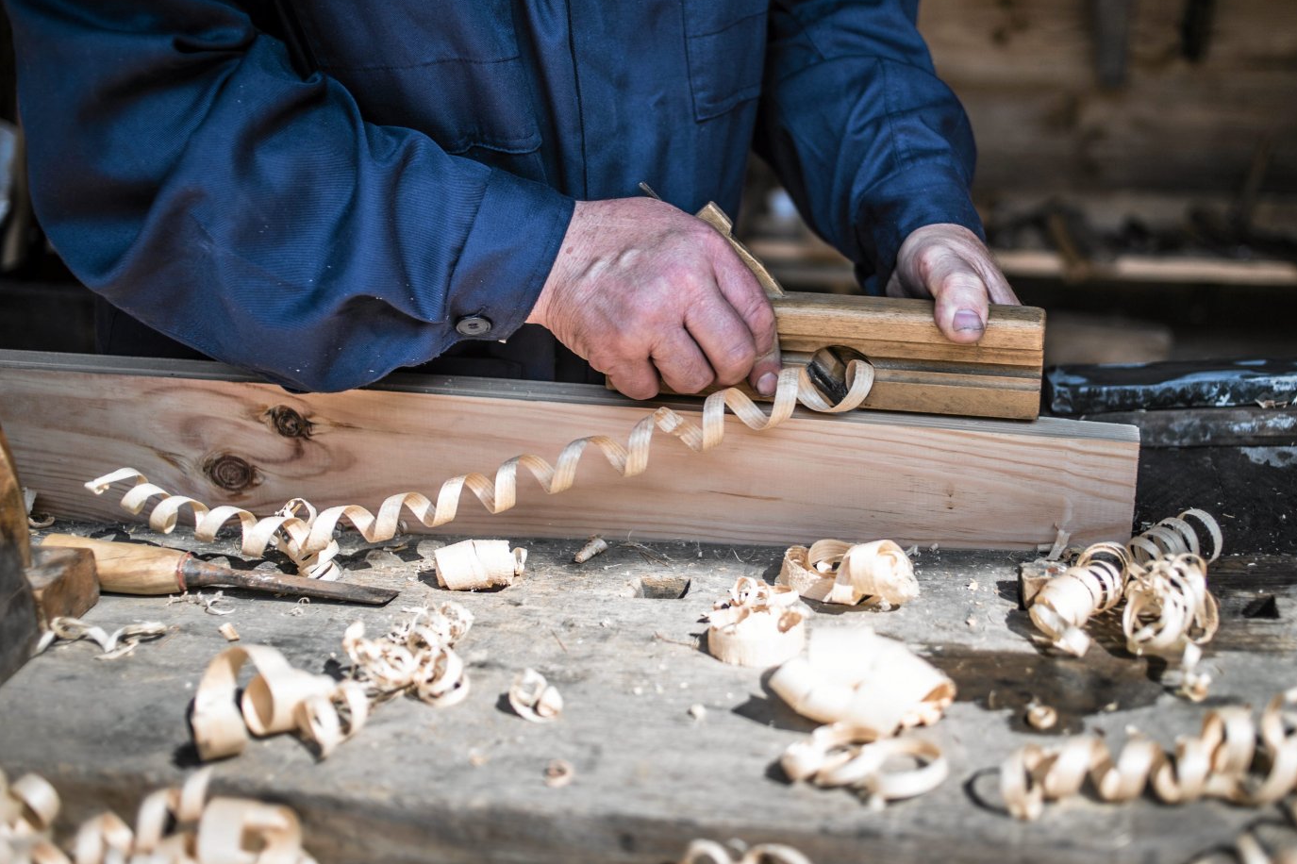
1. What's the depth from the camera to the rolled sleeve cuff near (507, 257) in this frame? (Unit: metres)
0.839
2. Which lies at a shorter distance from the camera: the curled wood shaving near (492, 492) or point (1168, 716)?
point (1168, 716)
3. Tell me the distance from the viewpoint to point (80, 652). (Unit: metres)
0.772
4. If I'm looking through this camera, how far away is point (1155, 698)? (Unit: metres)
0.739
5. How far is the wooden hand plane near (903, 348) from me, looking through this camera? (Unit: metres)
0.853
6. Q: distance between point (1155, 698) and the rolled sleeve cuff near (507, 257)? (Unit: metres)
0.374
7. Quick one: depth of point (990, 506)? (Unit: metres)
0.858
